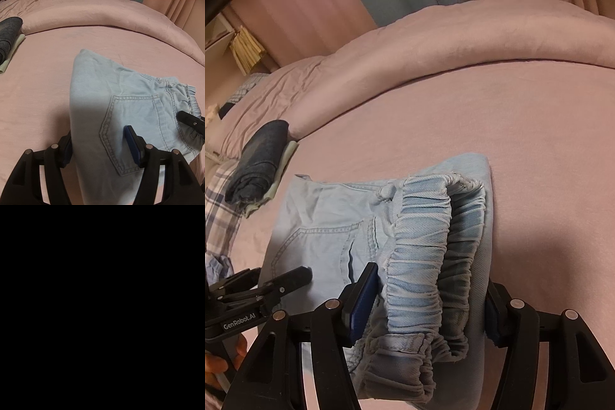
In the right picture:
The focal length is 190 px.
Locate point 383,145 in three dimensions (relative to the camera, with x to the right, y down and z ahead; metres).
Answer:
(-0.032, -0.072, 0.229)

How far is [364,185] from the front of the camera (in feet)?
0.609

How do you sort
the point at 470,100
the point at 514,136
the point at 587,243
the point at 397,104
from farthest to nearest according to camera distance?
1. the point at 397,104
2. the point at 470,100
3. the point at 514,136
4. the point at 587,243

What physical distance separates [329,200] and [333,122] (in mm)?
242

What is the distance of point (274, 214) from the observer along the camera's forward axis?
30.6cm

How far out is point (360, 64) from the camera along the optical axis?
30.8 centimetres

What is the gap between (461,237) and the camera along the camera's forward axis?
0.104 m

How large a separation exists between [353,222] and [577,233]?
0.579 feet

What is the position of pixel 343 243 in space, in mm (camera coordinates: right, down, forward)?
(-59, 33, 163)

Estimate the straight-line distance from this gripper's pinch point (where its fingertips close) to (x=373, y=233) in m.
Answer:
0.053

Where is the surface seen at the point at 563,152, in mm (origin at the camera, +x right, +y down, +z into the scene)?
(123, -45, 119)

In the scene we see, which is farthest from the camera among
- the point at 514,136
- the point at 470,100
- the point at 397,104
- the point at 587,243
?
the point at 397,104

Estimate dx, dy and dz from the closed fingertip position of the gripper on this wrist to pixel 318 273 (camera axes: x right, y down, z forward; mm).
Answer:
(-100, 19, 35)

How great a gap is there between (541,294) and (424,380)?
8.1 centimetres

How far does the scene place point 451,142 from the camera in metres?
0.180

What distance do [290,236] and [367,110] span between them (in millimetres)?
240

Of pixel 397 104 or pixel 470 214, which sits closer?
pixel 470 214

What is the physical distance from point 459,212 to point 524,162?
0.077 meters

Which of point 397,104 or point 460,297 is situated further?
point 397,104

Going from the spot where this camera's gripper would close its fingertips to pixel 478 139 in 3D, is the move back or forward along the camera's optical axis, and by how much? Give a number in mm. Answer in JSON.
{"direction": "forward", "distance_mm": 41}

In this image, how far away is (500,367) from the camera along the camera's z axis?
0.249 ft

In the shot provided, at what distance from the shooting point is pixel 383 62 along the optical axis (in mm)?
286

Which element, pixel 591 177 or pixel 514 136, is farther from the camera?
pixel 514 136

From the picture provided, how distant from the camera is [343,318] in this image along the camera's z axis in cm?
6.8

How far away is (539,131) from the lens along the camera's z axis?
0.457ft

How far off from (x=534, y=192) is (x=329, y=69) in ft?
2.562

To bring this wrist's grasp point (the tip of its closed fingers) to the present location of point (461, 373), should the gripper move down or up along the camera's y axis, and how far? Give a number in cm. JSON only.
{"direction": "down", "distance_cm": 5.0}
